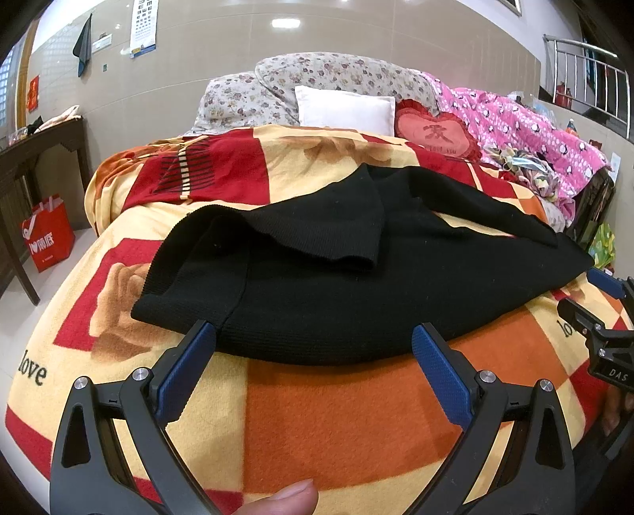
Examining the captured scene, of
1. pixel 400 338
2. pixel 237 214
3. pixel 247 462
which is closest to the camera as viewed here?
pixel 247 462

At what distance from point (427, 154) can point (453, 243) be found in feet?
0.749

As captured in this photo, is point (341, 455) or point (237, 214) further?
point (237, 214)

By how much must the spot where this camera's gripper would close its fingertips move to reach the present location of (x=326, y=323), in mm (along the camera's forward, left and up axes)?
(7, -7, -3)

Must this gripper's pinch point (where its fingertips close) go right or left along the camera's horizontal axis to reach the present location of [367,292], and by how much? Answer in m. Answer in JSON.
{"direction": "right", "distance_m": 0.037}

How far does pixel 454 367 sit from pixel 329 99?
953 millimetres

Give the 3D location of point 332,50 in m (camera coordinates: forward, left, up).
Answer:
(0.954, -0.098, 1.123)

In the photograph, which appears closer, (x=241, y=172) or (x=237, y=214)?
(x=237, y=214)

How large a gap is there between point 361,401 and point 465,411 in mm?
69

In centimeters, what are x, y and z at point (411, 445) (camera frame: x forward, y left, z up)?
(9.2, -5.1, -9.6)

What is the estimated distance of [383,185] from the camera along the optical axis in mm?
260

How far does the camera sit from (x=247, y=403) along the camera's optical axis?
4.27 inches

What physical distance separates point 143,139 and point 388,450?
1570mm

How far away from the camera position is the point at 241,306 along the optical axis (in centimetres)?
13.7

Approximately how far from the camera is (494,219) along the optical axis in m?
0.291

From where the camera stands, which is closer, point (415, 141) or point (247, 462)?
point (247, 462)

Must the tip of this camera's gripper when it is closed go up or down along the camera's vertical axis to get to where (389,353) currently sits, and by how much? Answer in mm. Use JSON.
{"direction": "down", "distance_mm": 21}

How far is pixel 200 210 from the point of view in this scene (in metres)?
0.150

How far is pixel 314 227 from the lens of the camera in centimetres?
19.0

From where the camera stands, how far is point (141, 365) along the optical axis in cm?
11.3

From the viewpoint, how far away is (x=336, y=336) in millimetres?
132

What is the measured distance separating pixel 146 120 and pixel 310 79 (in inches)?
36.71

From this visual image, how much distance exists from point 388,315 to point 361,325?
2.1cm

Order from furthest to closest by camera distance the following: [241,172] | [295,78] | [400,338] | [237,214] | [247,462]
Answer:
[295,78]
[241,172]
[237,214]
[400,338]
[247,462]

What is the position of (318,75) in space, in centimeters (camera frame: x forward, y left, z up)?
(79.1, -1.9, 75.0)

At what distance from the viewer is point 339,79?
2.644 feet

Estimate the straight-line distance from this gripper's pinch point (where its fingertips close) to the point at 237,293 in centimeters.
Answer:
5.2
